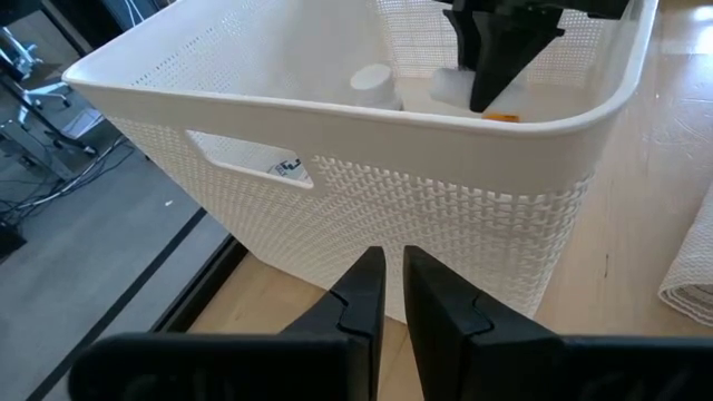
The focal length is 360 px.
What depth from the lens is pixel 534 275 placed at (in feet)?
0.49

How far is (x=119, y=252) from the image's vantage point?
1754mm

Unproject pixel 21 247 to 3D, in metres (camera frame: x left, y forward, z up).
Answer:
(1.908, 2.015, -0.250)

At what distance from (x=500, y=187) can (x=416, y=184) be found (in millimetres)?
29

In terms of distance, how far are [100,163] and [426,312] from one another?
9.879 ft

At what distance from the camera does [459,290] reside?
7.5 centimetres

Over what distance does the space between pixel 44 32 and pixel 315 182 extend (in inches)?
155.57

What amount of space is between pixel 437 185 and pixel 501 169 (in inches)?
0.98

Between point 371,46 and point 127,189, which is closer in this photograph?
point 371,46

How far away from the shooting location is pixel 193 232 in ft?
5.60

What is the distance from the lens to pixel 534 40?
0.24 metres

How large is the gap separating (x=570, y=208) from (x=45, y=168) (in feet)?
10.61

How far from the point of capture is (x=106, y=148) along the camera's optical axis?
8.406 ft

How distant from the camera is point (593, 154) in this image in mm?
97

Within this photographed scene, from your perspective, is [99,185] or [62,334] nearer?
[62,334]

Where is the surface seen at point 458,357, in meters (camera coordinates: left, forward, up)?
(-0.018, 0.067, -0.028)

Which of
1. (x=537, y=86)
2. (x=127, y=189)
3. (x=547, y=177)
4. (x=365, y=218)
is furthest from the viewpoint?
(x=127, y=189)

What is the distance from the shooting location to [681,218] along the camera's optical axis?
29.4 centimetres

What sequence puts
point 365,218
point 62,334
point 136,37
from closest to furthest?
1. point 365,218
2. point 136,37
3. point 62,334

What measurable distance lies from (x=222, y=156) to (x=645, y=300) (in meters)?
0.35

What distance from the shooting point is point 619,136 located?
370mm

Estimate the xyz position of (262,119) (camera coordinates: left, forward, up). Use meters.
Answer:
(0.038, 0.140, 0.033)

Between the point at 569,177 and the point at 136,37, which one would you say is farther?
the point at 136,37
